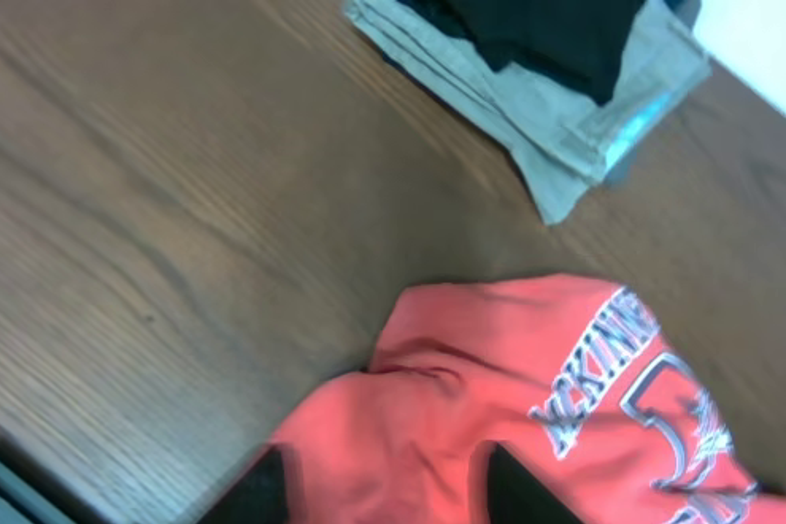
1. Need the left-right offset of the black garment located at <564, 37> wrt the fingertips. (Unit: mm) Roughly is fine. Return JSON. Count left as positive.
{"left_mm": -145}
2. How far back from the lens is the black garment located at <564, 37>, in mm? Roughly is fine. Return JSON.
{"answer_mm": 421}
3. How big a vertical shift, in the end effector's frame, aims the gripper at the black garment located at <564, 37>, in mm? Roughly is fine. Return JSON. Use signs: + is down.
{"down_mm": -71}
